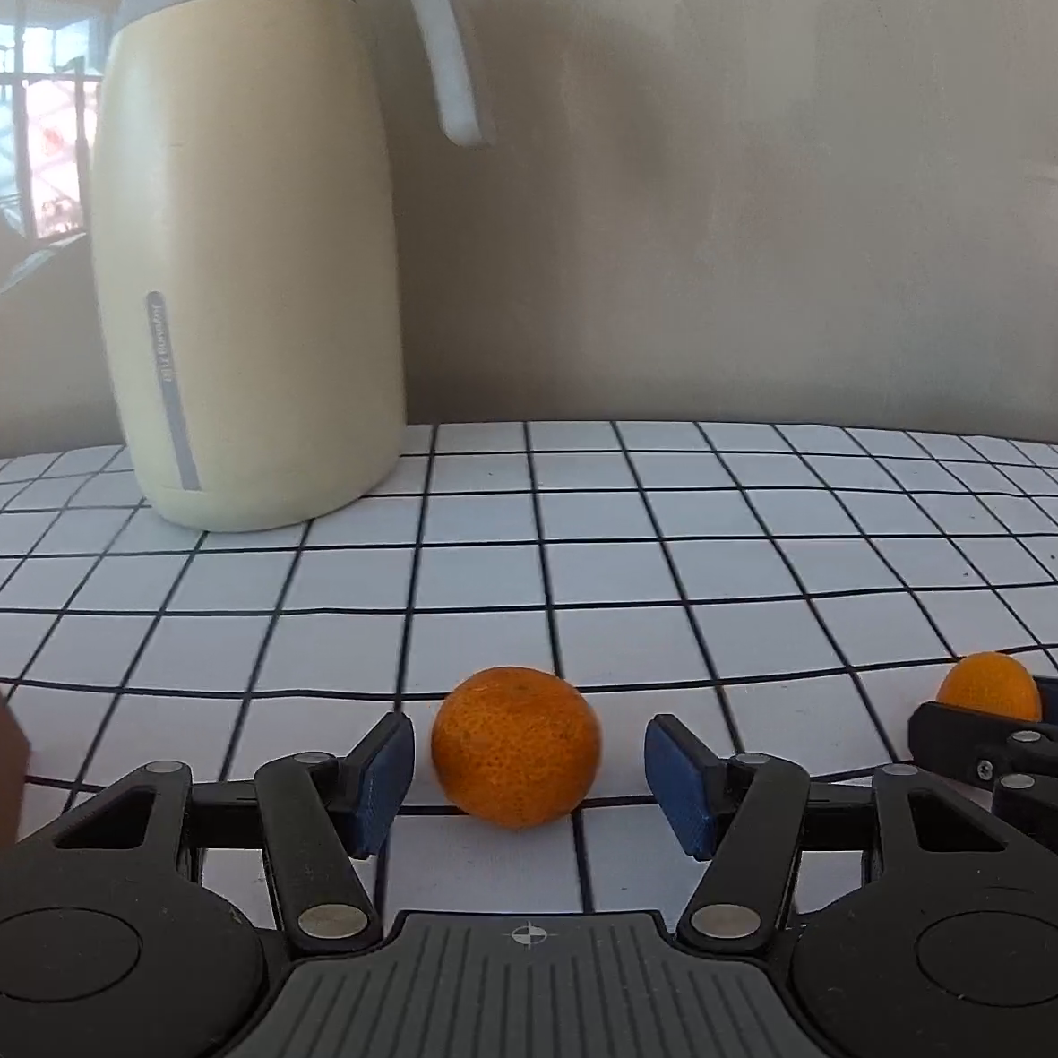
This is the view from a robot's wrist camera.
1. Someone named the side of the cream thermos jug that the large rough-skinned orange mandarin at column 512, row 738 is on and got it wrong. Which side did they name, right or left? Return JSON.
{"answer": "left"}
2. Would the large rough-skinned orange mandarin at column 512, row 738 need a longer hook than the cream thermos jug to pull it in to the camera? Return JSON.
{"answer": "no"}
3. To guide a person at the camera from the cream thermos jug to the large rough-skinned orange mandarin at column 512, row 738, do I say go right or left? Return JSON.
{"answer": "right"}
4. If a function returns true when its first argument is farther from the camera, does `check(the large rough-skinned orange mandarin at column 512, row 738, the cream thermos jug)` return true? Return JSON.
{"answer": "no"}
